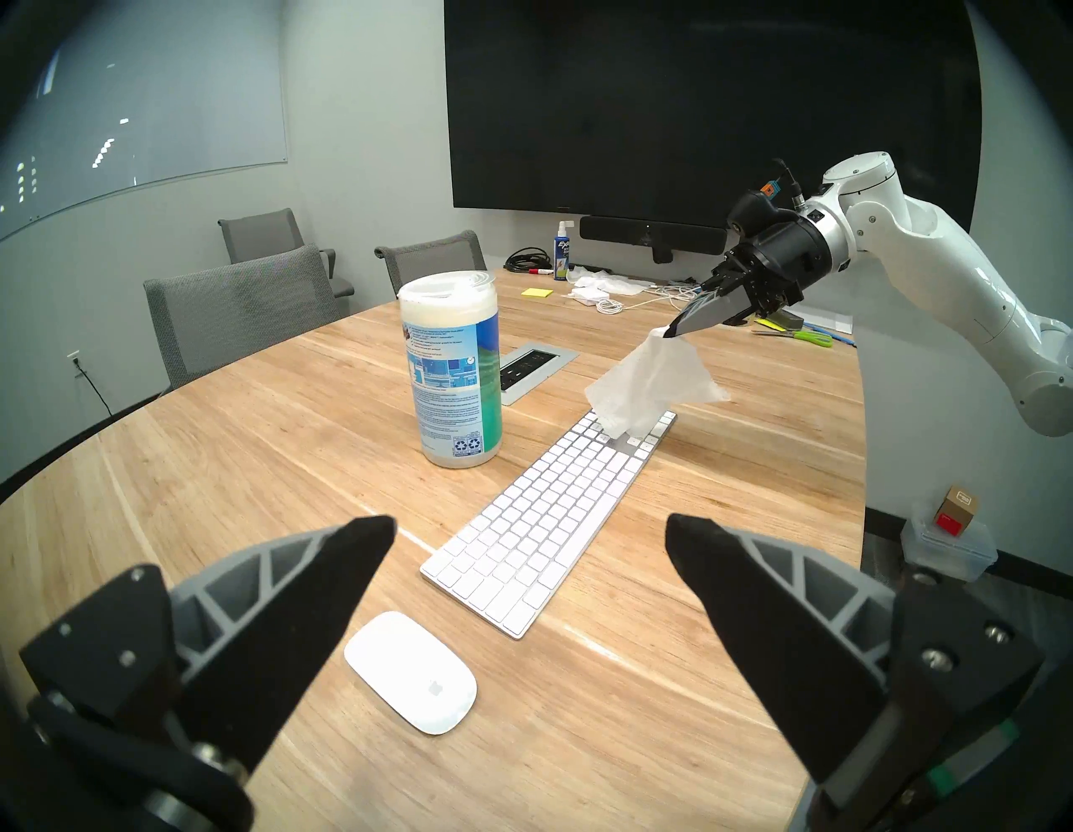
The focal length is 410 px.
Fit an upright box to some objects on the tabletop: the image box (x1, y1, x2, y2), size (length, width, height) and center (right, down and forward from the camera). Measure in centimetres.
1. white computer mouse: [344, 611, 477, 735], [10.4, 5.4, 1.8], [-9.5, 19.2, 28.6] cm

